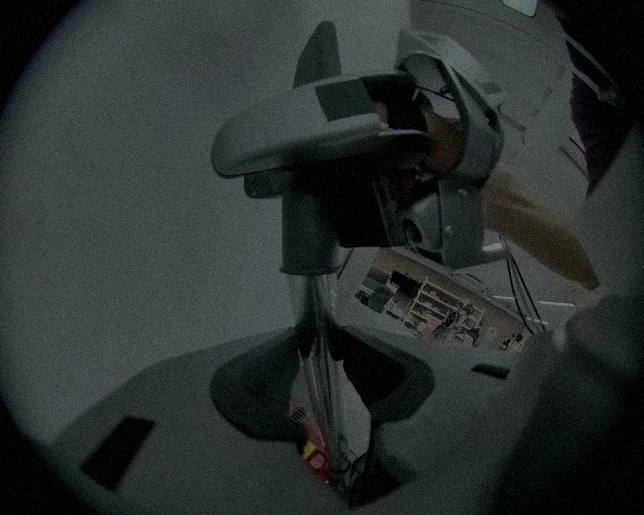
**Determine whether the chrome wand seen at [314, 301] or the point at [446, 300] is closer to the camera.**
chrome wand seen at [314, 301]

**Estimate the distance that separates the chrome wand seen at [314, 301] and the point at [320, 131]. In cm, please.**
9.2

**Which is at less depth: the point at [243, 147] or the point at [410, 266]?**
point at [243, 147]

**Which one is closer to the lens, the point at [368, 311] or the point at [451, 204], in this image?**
point at [451, 204]

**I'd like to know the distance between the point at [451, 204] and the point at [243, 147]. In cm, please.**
13.6

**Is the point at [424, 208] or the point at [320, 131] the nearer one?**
point at [320, 131]

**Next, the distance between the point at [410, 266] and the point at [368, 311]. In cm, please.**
458.3

